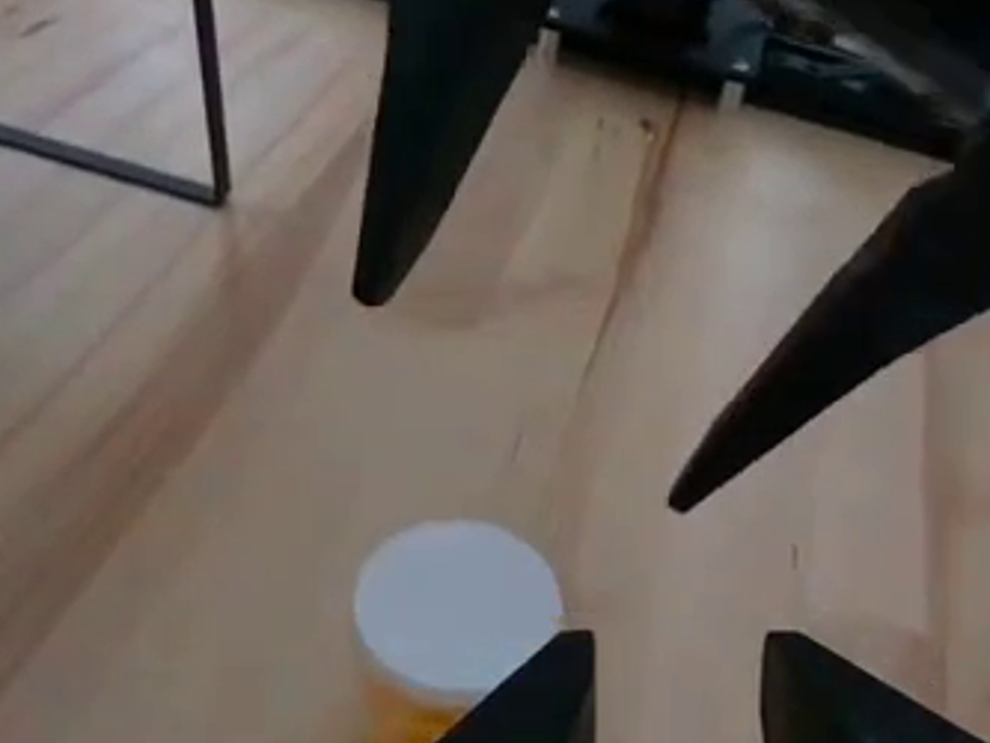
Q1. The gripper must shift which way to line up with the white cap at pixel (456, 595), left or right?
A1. left

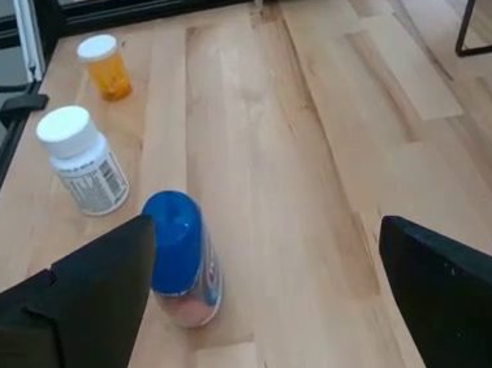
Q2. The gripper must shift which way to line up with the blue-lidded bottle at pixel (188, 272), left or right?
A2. left

